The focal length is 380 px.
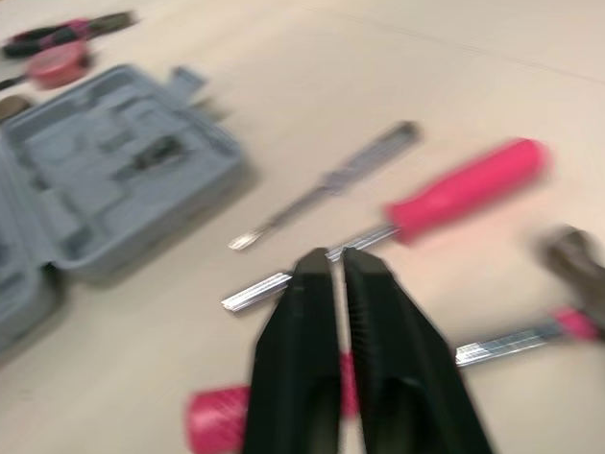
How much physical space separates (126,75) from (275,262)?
0.795ft

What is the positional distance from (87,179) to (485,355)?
9.87 inches

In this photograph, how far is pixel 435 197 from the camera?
0.17 metres

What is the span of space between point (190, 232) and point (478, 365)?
152 millimetres

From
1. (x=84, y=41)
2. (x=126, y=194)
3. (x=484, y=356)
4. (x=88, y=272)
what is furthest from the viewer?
(x=84, y=41)

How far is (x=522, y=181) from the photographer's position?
17.7cm

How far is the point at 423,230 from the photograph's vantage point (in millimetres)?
175

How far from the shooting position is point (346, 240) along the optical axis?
0.18m

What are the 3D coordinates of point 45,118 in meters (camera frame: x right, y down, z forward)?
(-0.212, -0.089, 0.308)

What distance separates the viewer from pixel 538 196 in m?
0.17

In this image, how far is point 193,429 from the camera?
0.13 meters

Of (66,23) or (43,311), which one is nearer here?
(43,311)

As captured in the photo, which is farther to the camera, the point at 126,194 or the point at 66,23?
the point at 66,23

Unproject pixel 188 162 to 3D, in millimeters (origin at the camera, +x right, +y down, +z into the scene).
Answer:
(-74, -41, 243)

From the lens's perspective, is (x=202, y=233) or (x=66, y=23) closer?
(x=202, y=233)

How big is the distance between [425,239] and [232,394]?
106 millimetres

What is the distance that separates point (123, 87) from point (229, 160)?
15.2 cm

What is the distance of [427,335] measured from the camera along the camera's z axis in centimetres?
6.7

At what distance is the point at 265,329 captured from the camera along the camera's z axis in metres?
0.07

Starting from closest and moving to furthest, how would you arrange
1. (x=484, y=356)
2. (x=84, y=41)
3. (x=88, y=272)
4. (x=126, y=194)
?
(x=484, y=356), (x=88, y=272), (x=126, y=194), (x=84, y=41)

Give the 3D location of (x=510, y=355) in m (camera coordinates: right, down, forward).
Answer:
(0.075, 0.046, 0.134)

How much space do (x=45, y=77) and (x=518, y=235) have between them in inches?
16.53

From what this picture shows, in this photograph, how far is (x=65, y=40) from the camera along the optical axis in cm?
42.1
